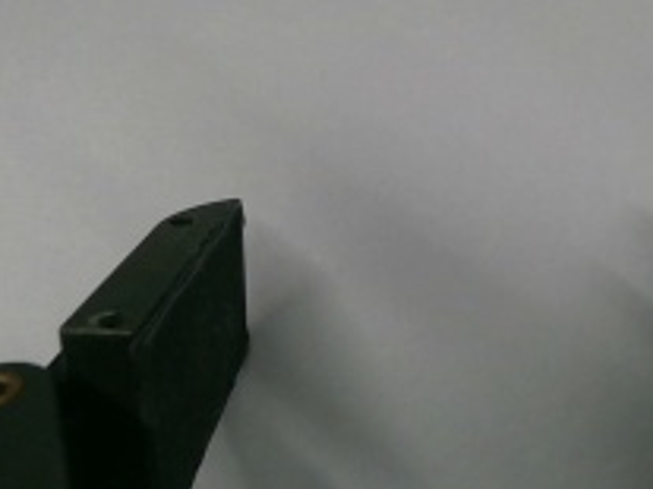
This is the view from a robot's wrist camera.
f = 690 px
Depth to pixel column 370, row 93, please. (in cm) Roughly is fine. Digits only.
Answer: 13
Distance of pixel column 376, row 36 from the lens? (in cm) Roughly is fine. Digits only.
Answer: 13
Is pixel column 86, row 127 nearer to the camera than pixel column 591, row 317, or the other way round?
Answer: pixel column 591, row 317
